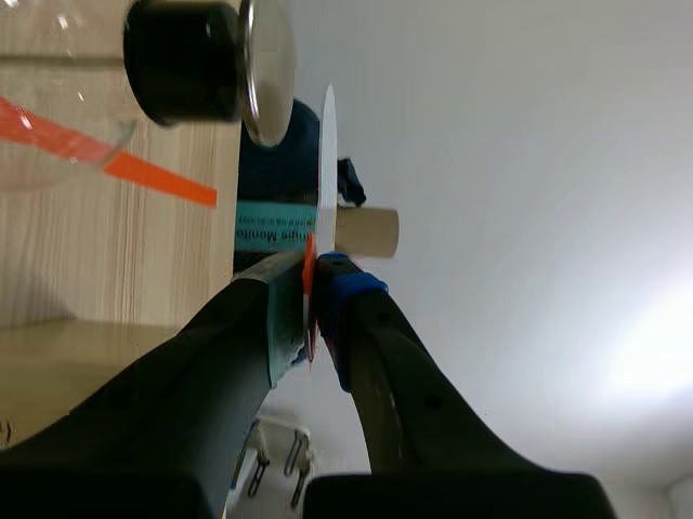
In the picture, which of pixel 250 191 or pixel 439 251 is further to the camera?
pixel 439 251

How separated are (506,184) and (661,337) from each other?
2.717ft

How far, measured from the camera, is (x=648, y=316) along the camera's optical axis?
131.9cm

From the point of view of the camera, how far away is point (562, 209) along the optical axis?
110.2 centimetres

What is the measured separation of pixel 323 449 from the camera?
2301 millimetres

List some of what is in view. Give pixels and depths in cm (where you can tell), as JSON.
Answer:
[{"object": "cap", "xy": [265, 71], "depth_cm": 12.0}, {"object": "paddle", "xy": [326, 161]}]

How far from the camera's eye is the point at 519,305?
1.353 metres

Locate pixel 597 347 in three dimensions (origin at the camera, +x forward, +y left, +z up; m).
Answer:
(1.444, -0.840, -0.313)

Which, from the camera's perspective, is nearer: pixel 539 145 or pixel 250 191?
pixel 250 191

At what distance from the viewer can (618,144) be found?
3.209ft

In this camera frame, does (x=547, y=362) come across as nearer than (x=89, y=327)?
No

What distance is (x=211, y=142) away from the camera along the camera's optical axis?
1.450 ft

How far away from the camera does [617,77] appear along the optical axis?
0.891m

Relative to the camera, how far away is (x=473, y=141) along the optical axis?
1014 mm

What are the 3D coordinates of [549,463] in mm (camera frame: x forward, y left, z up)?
(2068, -969, -1022)

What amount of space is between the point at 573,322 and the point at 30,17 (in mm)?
1525

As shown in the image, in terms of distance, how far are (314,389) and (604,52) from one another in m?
1.616

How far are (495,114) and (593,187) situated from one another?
0.329 meters
